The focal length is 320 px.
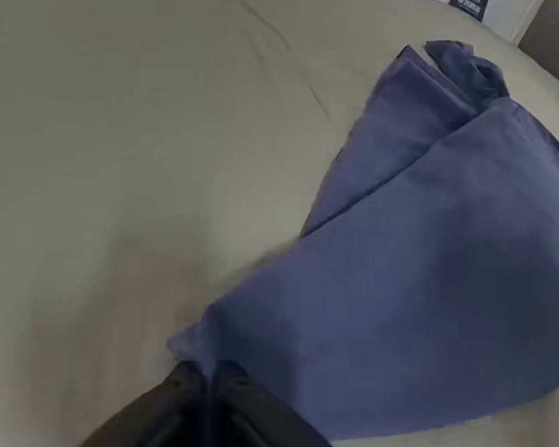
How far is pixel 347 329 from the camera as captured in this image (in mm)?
164

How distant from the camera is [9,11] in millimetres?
232

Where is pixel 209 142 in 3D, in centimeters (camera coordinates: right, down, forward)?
(-4.1, -4.9, 18.4)

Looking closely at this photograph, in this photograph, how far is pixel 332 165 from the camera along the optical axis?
20.3 cm

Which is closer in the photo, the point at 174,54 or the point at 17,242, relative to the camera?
the point at 17,242

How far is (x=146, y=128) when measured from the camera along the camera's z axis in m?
0.18

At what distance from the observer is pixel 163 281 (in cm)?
13.8

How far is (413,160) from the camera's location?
0.760ft

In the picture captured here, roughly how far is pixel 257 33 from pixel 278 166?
180 mm

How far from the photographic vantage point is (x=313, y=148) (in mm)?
205

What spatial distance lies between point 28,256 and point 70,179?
0.161 feet

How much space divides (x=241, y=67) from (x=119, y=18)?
0.490 feet

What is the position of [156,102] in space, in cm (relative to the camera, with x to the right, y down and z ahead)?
(-7.9, -8.2, 19.2)

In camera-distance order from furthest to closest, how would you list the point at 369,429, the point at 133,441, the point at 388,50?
the point at 388,50
the point at 369,429
the point at 133,441

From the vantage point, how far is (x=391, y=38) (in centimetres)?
38.4

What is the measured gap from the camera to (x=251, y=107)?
0.695ft

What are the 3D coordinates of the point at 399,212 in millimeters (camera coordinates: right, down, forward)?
(79, -8, 202)

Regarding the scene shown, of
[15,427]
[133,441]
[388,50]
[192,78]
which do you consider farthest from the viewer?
[388,50]

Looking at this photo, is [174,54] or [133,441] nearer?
[133,441]

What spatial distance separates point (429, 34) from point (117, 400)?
0.66m

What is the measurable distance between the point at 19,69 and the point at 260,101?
203mm

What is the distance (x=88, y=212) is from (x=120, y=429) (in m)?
0.12

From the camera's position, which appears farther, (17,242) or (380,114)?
(380,114)
